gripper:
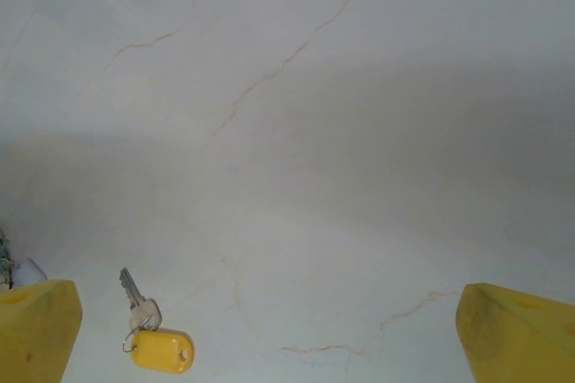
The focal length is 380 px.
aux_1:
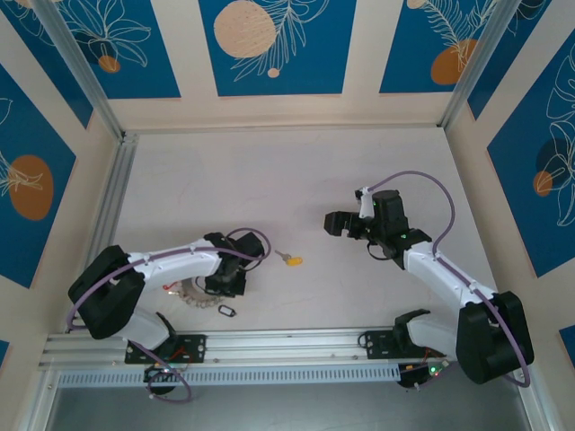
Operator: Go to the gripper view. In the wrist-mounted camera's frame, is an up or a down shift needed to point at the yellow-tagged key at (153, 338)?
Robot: down
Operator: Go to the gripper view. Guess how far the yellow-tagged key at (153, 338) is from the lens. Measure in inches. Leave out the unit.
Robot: 9.5
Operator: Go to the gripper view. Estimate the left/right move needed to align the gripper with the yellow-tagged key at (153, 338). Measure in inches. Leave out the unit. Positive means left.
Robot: 2.8
